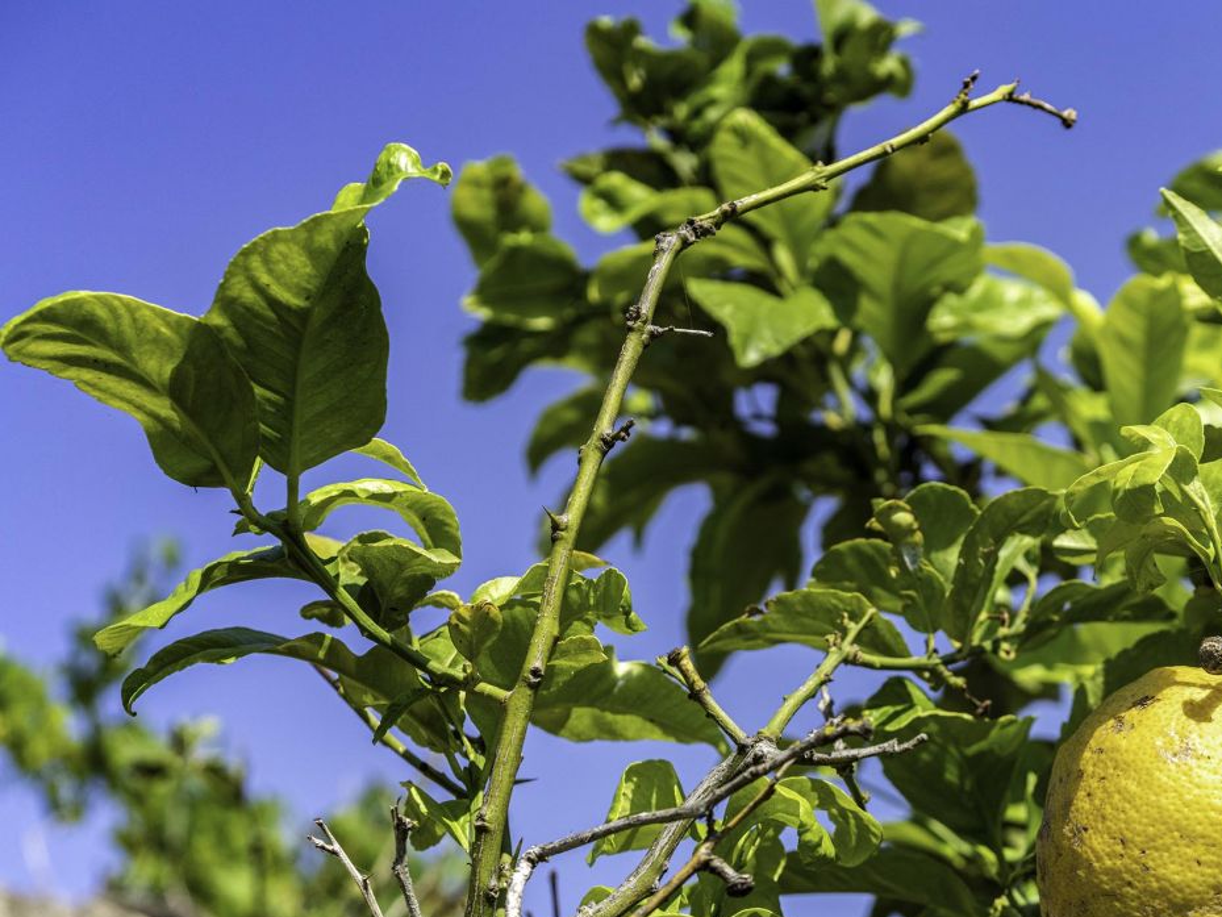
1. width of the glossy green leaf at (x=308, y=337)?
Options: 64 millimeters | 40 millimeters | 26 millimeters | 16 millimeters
40 millimeters
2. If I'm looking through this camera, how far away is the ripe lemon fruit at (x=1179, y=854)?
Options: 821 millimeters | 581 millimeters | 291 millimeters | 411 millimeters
581 millimeters
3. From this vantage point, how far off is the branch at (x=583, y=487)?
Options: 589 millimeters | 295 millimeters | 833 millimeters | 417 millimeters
589 millimeters
